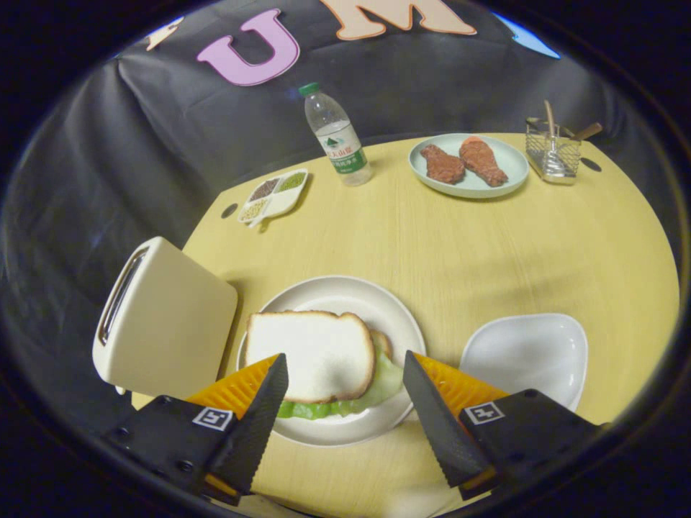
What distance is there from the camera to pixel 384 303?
9.57 inches

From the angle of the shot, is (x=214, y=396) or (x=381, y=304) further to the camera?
(x=381, y=304)

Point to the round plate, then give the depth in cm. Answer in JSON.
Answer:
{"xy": [342, 288], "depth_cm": 27.1}

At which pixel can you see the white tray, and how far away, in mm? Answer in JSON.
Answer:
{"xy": [525, 352], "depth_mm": 163}

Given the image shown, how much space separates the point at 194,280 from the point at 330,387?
8.39 inches

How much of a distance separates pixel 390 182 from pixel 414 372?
360 mm

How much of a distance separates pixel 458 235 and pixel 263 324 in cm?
26.8

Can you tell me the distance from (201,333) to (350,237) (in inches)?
10.03

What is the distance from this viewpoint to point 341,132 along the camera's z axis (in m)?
0.32

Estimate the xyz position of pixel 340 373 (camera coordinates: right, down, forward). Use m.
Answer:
(-0.005, 0.121, 0.194)

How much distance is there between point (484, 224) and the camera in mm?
275

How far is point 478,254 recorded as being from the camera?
0.836 feet

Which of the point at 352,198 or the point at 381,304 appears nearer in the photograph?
the point at 381,304

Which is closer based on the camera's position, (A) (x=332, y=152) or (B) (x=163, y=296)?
(B) (x=163, y=296)

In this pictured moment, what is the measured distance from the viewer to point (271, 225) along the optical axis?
16.97 inches

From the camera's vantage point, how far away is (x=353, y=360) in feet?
0.65

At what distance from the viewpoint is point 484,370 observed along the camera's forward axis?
0.17 metres

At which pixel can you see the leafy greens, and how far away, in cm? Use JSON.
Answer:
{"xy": [378, 388], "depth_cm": 18.3}

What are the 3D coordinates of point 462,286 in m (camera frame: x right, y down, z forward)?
(0.130, 0.034, 0.239)

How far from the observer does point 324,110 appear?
0.29m

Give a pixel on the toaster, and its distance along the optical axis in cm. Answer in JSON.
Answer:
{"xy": [165, 320], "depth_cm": 19.8}

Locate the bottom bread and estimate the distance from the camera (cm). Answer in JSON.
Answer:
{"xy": [383, 342], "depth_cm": 21.1}
